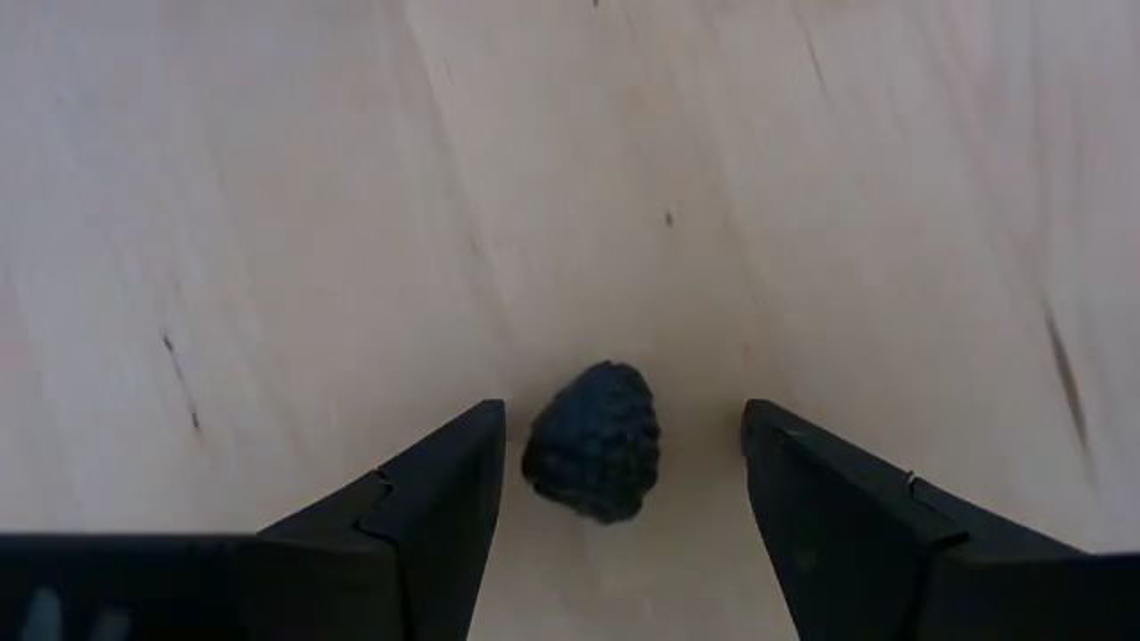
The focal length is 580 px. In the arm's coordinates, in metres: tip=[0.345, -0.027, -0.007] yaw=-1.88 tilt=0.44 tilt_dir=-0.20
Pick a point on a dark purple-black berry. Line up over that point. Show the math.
Dark purple-black berry: at (594, 447)
Where the gripper would land: (628, 426)
Gap right in the image: about -0.006 m
Gap up in the image: about -0.003 m
Image right, in the arm's axes = (cos(yaw), sin(yaw)) = (cos(-1.88), sin(-1.88)) = (-0.304, -0.953)
Image up, in the arm's axes = (-sin(yaw), cos(yaw)) = (0.953, -0.304)
Move = gap right * image right + gap up * image up = -0.006 * (-0.304, -0.953) + (-0.003) * (0.953, -0.304) = (-0.001, 0.007) m
Target = tip + move = (0.345, -0.027) + (-0.001, 0.007) = (0.344, -0.020) m
Distance to move = sqrt((-0.001)^2 + 0.007^2) = 0.007 m
Lined up to begin with (within 0.02 m)? 0.007 < 0.02, so yes
